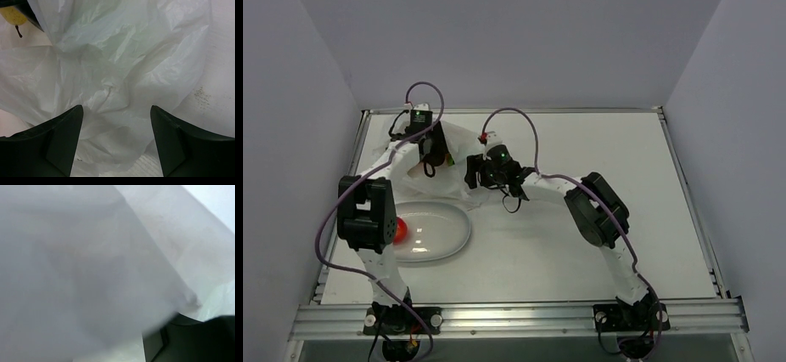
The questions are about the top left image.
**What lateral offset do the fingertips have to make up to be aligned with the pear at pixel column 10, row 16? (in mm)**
left: 165

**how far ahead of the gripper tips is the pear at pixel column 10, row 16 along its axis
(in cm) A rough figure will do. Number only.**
15

